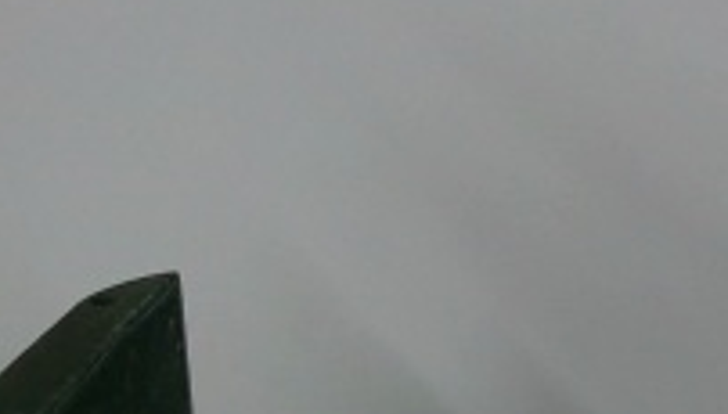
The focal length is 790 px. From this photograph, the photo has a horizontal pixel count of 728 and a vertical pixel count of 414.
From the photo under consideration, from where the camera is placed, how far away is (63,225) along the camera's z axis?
0.148 m

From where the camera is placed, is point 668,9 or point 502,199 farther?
point 668,9

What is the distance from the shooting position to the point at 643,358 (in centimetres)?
13.7

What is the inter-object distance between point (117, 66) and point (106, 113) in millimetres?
13

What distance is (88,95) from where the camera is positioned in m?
0.165

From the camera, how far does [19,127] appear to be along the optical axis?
0.525ft

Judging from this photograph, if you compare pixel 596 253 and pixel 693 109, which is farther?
pixel 693 109

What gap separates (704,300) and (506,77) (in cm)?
6.3

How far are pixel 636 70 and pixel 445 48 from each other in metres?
0.043

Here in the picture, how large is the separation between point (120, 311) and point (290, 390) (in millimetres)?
53

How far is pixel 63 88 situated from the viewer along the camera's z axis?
0.166 m

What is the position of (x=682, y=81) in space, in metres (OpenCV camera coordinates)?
(0.072, -0.028, 0.174)

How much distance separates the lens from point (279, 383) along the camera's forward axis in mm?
132

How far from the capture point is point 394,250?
147 millimetres

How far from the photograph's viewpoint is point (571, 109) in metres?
0.168

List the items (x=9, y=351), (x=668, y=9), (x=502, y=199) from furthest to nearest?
1. (x=668, y=9)
2. (x=502, y=199)
3. (x=9, y=351)

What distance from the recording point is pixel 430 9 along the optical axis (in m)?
0.183

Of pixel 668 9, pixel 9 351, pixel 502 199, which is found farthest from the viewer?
pixel 668 9

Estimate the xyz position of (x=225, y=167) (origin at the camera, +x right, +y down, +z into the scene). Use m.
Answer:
(-0.027, -0.008, 0.156)

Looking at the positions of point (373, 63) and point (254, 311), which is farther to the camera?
point (373, 63)

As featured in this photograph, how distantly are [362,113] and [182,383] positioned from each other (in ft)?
0.280

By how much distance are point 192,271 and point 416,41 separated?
0.239 ft

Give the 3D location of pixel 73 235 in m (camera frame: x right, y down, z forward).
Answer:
(-0.053, 0.006, 0.147)
